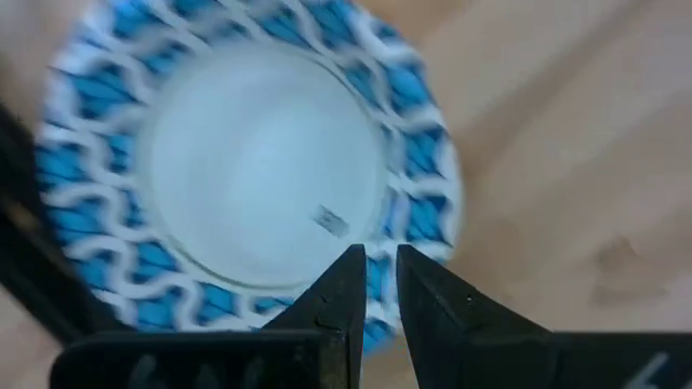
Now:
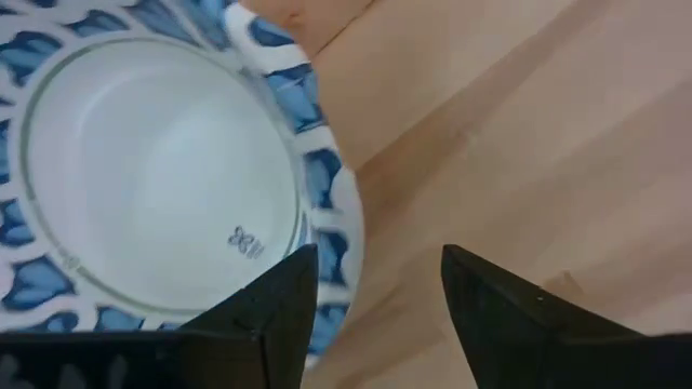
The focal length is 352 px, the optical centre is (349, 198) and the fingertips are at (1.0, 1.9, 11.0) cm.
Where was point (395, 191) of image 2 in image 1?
[475, 161]
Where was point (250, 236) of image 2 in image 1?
[333, 214]
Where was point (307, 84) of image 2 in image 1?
[420, 74]
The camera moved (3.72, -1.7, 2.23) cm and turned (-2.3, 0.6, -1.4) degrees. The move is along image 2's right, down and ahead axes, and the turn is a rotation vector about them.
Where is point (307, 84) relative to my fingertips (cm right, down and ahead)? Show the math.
Same point in image 1: (420, 74)
Lens distortion: small
Corrected for the turn = (420, 74) rotated by (2.3, -0.6, 1.4) degrees = (420, 60)
Parallax in x = 420 - 307 = 113 px
Pixels from centre = 420 - 349 = 71 px
Depth = (focal length * move right - pixels from centre * move ahead) / parallax = (352 * 3.72 - 71 * 2.23) / 113 = (1309.44 - 158.33) / 113 = 1151.11 / 113 = 10.2 cm
Right of the camera = (x - centre x) * depth / focal length = (307 - 349) * 10.2 / 352 = -1.2 cm
Down from the camera = (y - centre y) * depth / focal length = (84 - 198) * 10.2 / 352 = -3.3 cm
Offset = (right, down, depth) - fingertips = (-1.2, -3.3, 10.2) - (1.0, 1.9, 11.0) = (-2.2, -5.2, -0.8) cm
Would the fingertips close on that exact spot? no
